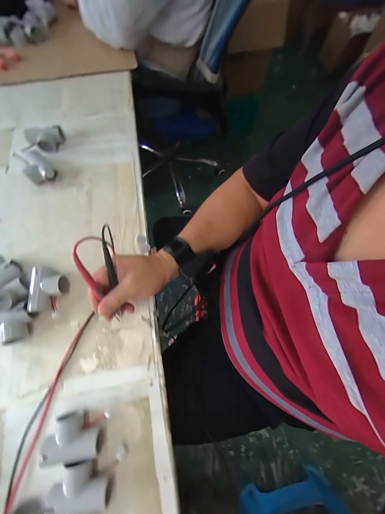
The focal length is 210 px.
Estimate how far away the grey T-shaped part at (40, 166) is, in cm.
44.9
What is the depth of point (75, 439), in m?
0.278
